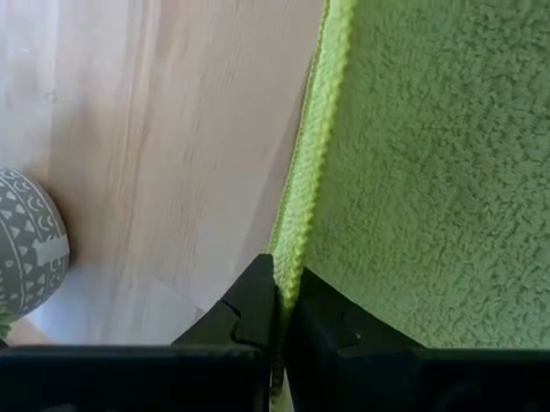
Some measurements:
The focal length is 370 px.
Is the patterned grey pot at <9, 240> in front of pixel <432, 251>, as seen from the camera?
[a] Yes [b] No
b
Determine the distance from pixel <432, 251> to the patterned grey pot at <9, 240>.
[a] 0.104 m [b] 0.194 m
b
Compute the norm of the vector from pixel <268, 135> to pixel <434, 318>.
[a] 0.089 m [b] 0.142 m
a
How far from the camera would you say pixel <331, 243> is?
[a] 0.141 m [b] 0.069 m [c] 0.098 m
a
i need the depth for pixel <447, 299>
[a] 0.034 m [b] 0.129 m [c] 0.066 m
b
Pixel <268, 135> and pixel <513, 185>: which is further from the camera?
[a] pixel <268, 135> [b] pixel <513, 185>
a
how far away is pixel <434, 318> from the camera in this shot
[a] 0.133 m [b] 0.278 m [c] 0.063 m [d] 0.582 m
a
